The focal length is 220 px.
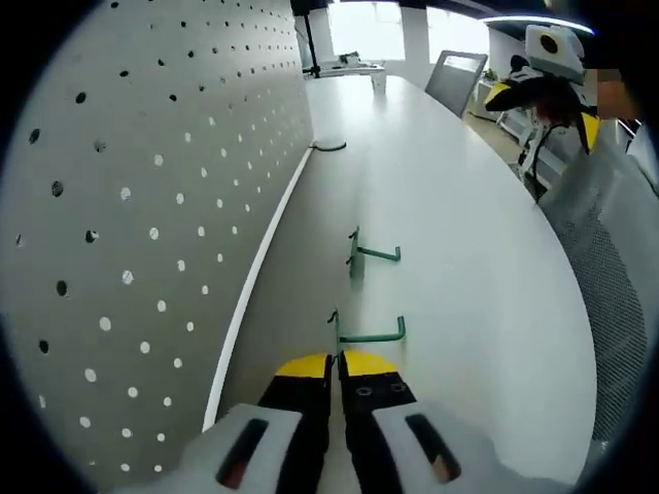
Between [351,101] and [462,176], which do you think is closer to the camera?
[462,176]

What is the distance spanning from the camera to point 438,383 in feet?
0.37

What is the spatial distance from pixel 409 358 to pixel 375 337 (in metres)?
0.03

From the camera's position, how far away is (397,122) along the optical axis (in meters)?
0.40

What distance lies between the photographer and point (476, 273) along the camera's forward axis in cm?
15.9

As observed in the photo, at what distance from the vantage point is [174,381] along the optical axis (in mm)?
82

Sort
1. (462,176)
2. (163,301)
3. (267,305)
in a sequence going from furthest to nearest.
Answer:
(462,176) → (267,305) → (163,301)

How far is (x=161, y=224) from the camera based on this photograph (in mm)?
84

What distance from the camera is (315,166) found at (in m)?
0.30

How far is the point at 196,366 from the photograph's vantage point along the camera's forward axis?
10.3 cm

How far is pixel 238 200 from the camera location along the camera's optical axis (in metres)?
0.15

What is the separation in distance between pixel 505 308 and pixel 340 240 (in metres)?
0.16

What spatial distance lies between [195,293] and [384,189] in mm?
218

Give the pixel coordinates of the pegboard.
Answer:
(134,206)

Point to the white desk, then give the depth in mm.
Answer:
[463, 257], 171 mm

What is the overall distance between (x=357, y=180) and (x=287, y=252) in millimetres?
131

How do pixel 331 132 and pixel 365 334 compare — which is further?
pixel 331 132

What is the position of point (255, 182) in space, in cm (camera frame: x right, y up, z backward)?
(-6.7, 6.1, -17.8)

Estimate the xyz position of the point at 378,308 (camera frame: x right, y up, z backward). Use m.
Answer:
(0.034, -0.041, -0.154)
